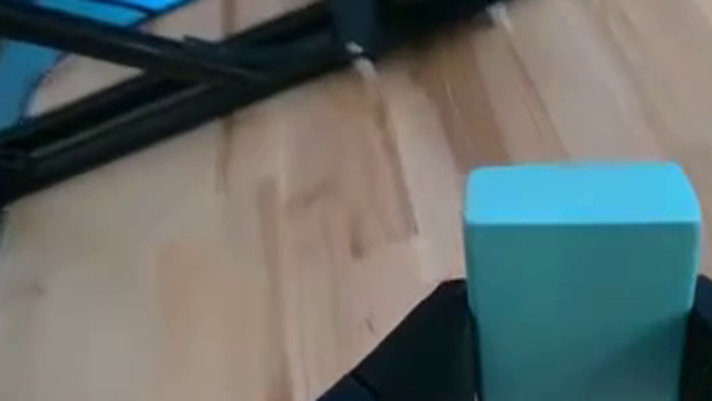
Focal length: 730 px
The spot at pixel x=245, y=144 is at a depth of 55.1 centimetres.
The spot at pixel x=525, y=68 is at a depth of 48.0 centimetres.
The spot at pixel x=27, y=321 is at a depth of 52.9 centimetres.
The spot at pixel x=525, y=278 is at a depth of 9.1 centimetres.
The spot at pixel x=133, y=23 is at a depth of 72.5 centimetres.
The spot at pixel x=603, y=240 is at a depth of 8.6 centimetres.
